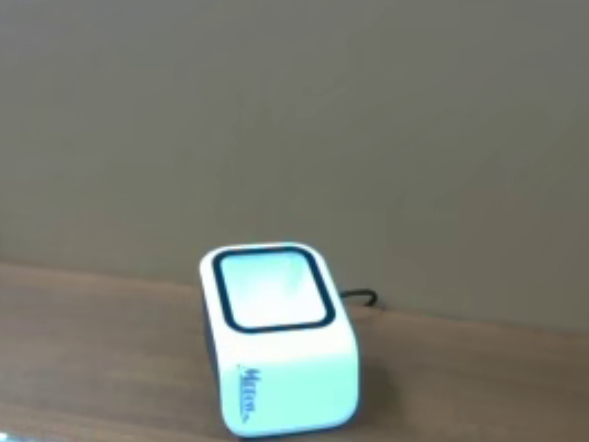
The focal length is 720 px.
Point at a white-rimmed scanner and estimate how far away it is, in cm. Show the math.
Pixel: (283, 352)
Edge pixels: (210, 346), (349, 328)
Apparent span = sqrt((349 - 210)**2 + (346 - 328)**2) = 140 px
Actual span ~ 8.8 cm
Distance = focal length * actual span / apparent span = 720 * 8.8 / 140 = 45.3 cm
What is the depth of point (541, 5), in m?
0.515
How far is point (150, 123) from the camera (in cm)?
62.6
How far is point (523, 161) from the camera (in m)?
0.563
